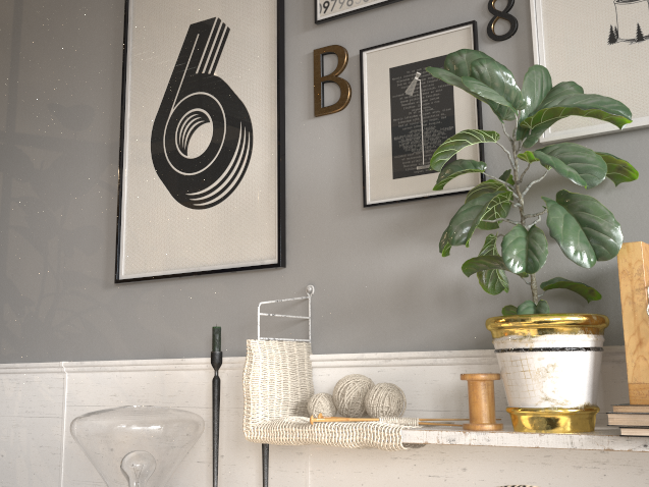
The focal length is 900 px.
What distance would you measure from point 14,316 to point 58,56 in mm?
1144

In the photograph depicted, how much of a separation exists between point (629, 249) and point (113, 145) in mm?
2201

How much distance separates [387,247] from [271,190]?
0.50m

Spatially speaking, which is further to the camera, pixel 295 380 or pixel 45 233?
pixel 45 233

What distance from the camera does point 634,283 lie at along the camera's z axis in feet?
6.95

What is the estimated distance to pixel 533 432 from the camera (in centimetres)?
219

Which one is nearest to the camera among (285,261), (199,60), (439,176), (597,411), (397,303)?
(597,411)

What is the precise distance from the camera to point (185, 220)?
331 centimetres

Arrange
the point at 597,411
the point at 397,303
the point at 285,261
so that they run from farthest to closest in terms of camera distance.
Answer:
1. the point at 285,261
2. the point at 397,303
3. the point at 597,411

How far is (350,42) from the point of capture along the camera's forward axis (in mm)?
2991

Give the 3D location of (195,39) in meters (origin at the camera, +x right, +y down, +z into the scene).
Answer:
(-0.49, -0.78, 3.39)

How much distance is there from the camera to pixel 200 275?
10.6ft

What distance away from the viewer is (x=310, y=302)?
296 cm

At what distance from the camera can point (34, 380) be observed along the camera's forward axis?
373cm

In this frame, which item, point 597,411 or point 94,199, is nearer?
point 597,411

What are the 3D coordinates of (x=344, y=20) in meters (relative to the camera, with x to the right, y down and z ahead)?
(0.07, -0.76, 3.02)

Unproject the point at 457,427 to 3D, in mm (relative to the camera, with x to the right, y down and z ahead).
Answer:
(354, 486, 2448)

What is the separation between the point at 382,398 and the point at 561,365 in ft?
1.94

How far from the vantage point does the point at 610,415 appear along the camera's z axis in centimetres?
208

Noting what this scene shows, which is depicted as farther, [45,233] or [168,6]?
[45,233]

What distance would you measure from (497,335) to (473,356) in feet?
1.13

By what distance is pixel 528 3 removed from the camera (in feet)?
8.63

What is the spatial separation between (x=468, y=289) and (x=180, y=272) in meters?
1.14
